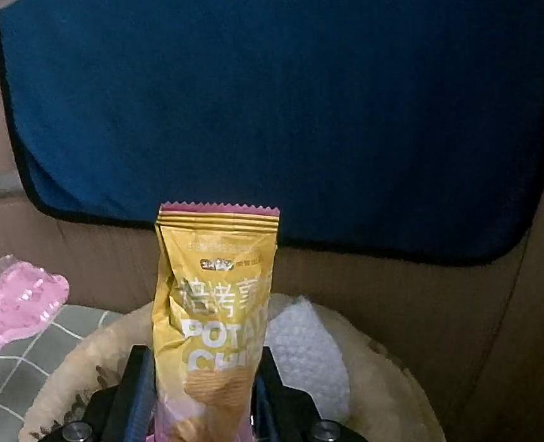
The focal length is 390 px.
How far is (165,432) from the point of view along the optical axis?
89 mm

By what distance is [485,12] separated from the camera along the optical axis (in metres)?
0.166

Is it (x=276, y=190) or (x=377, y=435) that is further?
(x=276, y=190)

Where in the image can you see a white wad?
[307,353]

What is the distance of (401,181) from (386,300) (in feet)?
0.318

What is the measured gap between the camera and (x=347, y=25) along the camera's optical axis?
0.605 feet

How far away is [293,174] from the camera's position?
0.763 feet

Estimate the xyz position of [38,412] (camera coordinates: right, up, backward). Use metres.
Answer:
(-0.143, -0.121, -0.189)

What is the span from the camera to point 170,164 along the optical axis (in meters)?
0.239

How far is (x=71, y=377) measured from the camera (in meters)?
0.217

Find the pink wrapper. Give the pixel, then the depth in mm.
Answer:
(16,309), 149 mm

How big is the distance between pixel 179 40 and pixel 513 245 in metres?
0.250

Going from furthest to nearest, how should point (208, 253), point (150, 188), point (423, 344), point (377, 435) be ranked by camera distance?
point (423, 344)
point (150, 188)
point (377, 435)
point (208, 253)

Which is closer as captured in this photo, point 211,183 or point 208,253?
point 208,253

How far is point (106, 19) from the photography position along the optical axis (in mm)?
194

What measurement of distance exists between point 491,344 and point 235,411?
0.945ft

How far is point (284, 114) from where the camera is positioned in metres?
0.214

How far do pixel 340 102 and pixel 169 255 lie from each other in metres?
0.146

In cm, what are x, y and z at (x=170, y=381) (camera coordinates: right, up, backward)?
(-2.5, -4.1, -9.1)

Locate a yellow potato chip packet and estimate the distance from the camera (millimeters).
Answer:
(212, 309), 97 millimeters
